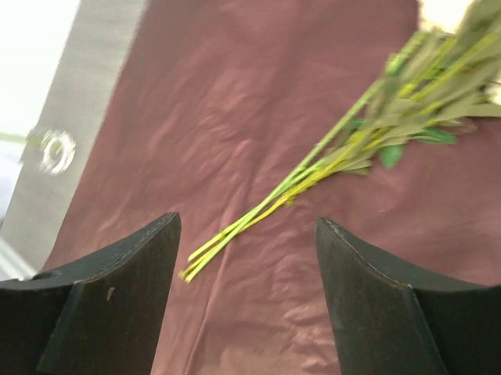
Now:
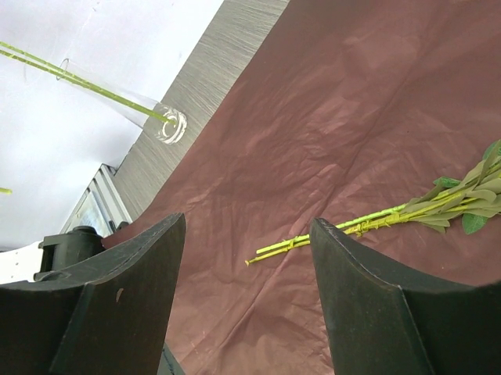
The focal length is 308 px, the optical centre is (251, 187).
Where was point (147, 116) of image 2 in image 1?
[23, 147]
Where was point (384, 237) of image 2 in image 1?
[317, 199]
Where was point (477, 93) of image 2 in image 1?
[361, 31]
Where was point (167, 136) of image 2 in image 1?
[54, 163]
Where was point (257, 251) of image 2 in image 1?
[189, 258]
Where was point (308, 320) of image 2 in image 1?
[267, 314]
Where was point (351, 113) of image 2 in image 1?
[248, 82]
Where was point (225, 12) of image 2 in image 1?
[85, 10]
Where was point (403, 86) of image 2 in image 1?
[292, 41]
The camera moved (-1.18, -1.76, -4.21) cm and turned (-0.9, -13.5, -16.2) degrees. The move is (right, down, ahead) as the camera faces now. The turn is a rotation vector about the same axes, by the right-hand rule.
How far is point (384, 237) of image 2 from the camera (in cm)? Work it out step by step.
Match in image 1: (317, 199)
Lens distortion: small
With the camera's turn undone = (317, 199) rotated by (0.9, 13.5, 16.2) degrees = (391, 225)
Parallax in y = 225 - 237 = -12 px
Pixels from centre = 225 - 187 = 38 px
Depth = (focal length × move down - pixels from centre × move ahead) / parallax = (308 × (-1.76) - 38 × (-4.21)) / (-12) = (-542.08 - (-159.98)) / (-12) = -382.1 / (-12) = 31.8 cm
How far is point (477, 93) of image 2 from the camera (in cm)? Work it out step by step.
Match in image 1: (361, 31)
Lens distortion: small
With the camera's turn undone = (361, 31) rotated by (0.9, 13.5, 16.2) degrees = (502, 56)
Parallax in y = 56 - 93 = -37 px
Pixels from centre = 56 - 187 = -131 px
Depth = (focal length × move down - pixels from centre × move ahead) / parallax = (308 × (-1.76) - (-131) × (-4.21)) / (-37) = (-542.08 - 551.51) / (-37) = -1093.59 / (-37) = 29.6 cm
